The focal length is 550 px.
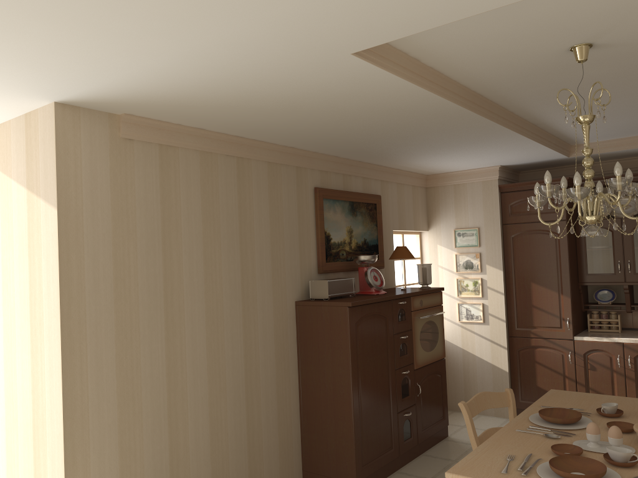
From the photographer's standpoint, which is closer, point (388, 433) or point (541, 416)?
point (541, 416)

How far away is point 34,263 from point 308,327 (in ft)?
6.24

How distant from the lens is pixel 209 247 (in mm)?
3493

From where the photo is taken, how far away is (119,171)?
3.02 metres

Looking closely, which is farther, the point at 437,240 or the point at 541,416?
the point at 437,240

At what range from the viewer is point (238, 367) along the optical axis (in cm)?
364

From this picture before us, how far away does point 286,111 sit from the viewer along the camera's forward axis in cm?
312

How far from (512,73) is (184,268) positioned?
2160 mm

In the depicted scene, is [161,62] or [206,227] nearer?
[161,62]

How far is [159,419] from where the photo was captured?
3131mm

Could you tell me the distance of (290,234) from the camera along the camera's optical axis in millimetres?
4127

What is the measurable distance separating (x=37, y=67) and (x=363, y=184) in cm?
313

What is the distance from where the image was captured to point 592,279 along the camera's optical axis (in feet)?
17.3

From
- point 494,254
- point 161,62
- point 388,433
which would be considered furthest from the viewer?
point 494,254

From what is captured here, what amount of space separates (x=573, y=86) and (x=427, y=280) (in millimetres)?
2186

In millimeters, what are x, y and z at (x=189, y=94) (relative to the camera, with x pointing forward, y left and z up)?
(2735, 640, 714)

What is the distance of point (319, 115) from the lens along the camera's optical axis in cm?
324

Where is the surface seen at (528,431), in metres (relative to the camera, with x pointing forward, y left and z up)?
(2.67, -1.01, -0.93)

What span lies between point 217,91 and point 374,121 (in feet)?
3.69

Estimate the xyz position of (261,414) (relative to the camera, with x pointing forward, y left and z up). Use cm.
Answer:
(379, 39, -120)

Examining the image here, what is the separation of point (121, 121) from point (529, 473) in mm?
2616

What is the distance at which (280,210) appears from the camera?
4054 mm

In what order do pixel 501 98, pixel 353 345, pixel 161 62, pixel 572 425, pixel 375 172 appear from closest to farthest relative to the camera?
pixel 161 62, pixel 572 425, pixel 501 98, pixel 353 345, pixel 375 172
